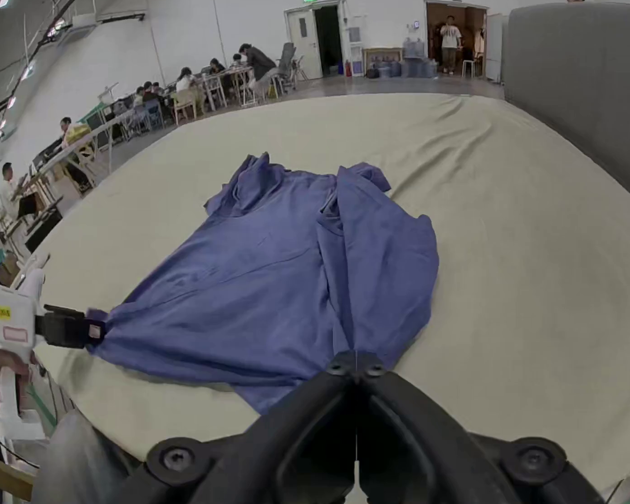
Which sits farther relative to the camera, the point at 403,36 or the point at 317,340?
the point at 403,36

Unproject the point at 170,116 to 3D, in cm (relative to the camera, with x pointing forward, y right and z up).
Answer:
(485.6, -342.6, 299.0)

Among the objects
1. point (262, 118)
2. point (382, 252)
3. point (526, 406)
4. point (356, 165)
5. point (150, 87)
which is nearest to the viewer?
point (526, 406)

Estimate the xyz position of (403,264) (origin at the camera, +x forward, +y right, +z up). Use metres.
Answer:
(0.288, 0.103, -0.015)

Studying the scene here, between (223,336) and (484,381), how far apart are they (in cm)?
27.5

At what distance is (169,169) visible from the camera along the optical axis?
30.57 inches

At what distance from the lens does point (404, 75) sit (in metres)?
4.72

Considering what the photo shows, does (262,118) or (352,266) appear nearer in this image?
(352,266)

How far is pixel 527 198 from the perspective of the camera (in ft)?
1.14

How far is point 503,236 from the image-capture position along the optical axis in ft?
0.98

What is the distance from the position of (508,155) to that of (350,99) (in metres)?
0.84

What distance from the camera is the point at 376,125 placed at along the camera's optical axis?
71.1 cm

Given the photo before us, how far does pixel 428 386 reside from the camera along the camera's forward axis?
198 millimetres

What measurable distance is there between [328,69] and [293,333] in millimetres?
7536

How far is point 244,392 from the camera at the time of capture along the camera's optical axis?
23.0cm

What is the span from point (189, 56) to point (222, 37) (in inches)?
49.74

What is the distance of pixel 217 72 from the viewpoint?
4.97m

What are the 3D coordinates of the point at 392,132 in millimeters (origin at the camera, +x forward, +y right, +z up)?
(647, 210, 337)

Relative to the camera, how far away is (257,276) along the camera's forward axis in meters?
0.33

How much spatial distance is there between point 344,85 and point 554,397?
5.72 metres

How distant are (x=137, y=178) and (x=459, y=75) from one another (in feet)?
23.86

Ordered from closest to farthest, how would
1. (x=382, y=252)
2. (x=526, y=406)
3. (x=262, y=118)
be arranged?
(x=526, y=406) → (x=382, y=252) → (x=262, y=118)

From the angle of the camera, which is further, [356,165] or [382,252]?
[356,165]
